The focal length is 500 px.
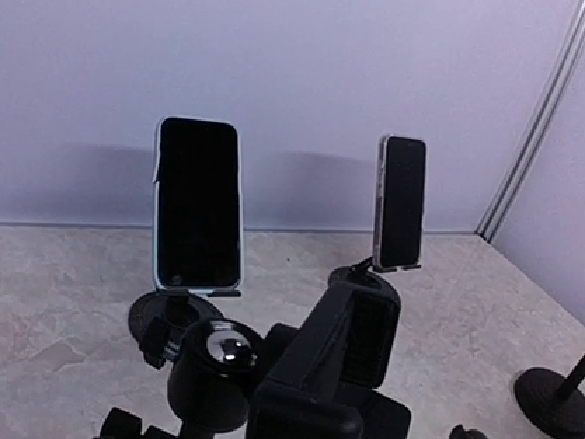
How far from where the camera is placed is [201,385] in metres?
0.14

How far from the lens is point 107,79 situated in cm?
48.2

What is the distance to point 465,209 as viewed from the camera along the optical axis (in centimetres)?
91.2

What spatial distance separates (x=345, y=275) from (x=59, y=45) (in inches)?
16.54

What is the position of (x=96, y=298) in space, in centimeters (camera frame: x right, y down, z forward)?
(-18.4, 7.4, 43.7)

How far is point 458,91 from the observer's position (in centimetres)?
73.6

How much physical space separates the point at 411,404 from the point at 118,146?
41.3 centimetres

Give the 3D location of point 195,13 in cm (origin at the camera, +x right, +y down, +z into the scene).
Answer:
(-10.2, -21.9, 49.0)

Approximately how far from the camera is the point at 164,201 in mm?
390

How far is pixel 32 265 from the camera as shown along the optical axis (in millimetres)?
440

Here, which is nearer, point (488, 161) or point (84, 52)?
point (84, 52)

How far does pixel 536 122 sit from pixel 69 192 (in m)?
0.82

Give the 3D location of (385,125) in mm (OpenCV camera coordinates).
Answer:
(134, -135, 700)

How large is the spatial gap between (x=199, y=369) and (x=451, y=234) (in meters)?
0.81

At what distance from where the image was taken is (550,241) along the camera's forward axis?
0.87 metres

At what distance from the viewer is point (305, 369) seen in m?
0.11

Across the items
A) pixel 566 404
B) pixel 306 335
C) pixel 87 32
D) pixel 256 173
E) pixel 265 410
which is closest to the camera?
pixel 265 410

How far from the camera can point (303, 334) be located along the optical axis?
12.8 centimetres

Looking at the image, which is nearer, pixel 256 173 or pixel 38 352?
pixel 38 352

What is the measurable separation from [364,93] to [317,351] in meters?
0.58

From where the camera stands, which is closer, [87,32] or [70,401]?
[70,401]

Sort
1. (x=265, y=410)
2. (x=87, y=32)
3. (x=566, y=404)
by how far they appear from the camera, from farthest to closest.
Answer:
(x=566, y=404)
(x=87, y=32)
(x=265, y=410)

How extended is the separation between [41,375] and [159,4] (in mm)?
370
